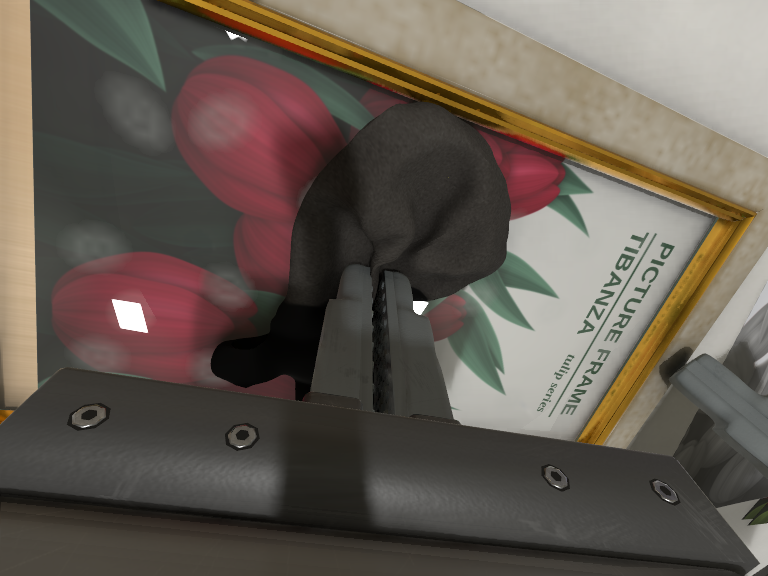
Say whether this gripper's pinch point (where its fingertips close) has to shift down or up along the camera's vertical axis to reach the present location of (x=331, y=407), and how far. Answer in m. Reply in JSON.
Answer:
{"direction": "down", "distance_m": 0.020}

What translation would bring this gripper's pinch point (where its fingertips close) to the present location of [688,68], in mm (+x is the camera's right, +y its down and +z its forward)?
(130, -91, 4)

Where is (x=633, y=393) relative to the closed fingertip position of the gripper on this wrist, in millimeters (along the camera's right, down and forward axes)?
(144, 58, 60)

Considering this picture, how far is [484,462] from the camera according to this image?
62 millimetres

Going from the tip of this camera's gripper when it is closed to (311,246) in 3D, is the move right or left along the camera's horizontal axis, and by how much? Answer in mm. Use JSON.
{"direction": "left", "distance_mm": 21}

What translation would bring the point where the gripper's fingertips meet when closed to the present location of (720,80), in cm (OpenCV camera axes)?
(14.9, -8.9, 1.0)

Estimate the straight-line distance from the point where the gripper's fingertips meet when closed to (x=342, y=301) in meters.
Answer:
0.035

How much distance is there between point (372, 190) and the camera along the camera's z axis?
122 mm

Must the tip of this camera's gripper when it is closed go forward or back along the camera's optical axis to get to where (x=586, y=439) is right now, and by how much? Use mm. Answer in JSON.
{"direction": "forward", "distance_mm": 77}

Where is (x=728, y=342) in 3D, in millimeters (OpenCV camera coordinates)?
(220, 35, 243)

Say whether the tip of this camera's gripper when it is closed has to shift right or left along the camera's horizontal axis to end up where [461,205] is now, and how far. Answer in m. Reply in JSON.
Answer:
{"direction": "right", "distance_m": 0.032}

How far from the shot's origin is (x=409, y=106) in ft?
0.394

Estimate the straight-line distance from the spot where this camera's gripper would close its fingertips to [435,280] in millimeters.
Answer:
27

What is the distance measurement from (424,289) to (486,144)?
60 mm

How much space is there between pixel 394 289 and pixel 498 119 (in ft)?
0.226

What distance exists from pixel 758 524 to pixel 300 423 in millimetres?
551

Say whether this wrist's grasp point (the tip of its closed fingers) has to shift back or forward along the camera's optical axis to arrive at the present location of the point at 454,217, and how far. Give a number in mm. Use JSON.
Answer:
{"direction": "back", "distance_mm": 19}

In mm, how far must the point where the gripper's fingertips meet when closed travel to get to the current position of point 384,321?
36

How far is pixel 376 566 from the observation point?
0.145ft

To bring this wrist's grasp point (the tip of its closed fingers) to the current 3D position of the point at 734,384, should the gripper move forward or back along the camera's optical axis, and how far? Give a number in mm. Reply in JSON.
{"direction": "forward", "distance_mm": 32}
